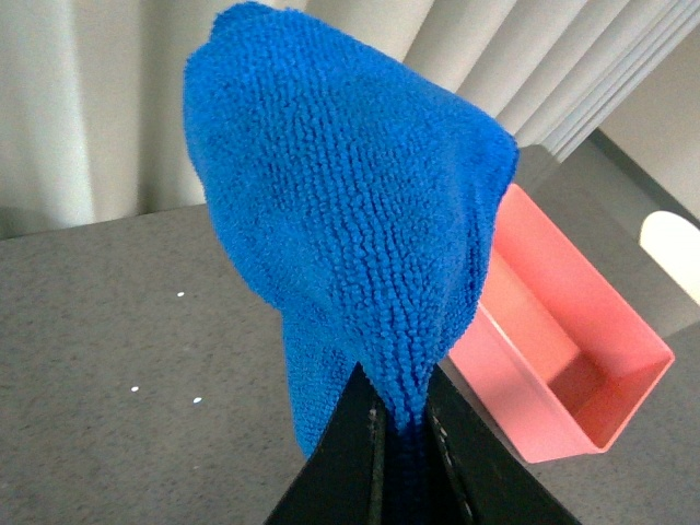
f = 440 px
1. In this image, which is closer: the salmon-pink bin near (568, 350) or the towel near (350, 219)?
towel
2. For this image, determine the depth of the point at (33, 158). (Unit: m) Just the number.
0.410
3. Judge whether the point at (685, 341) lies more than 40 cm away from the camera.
yes
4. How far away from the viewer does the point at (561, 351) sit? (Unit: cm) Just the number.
63.8
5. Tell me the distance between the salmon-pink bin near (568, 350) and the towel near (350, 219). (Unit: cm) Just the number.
66.1
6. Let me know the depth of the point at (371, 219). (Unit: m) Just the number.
0.086
